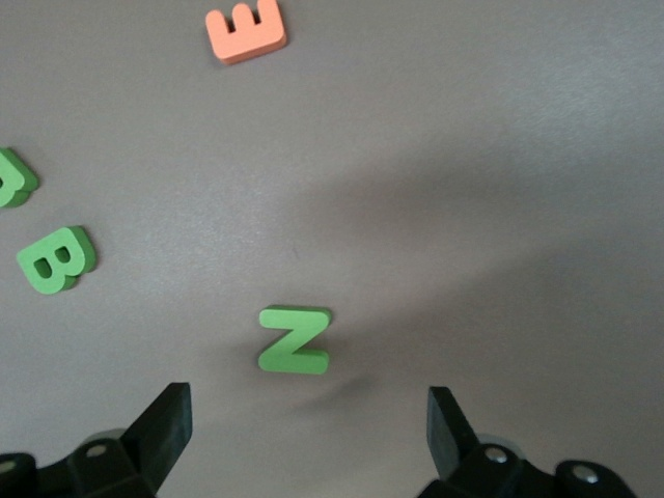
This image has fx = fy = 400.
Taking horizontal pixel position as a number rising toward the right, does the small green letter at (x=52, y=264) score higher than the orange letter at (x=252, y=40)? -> No
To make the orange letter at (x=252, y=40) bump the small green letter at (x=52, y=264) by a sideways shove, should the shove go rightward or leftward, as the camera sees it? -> Leftward
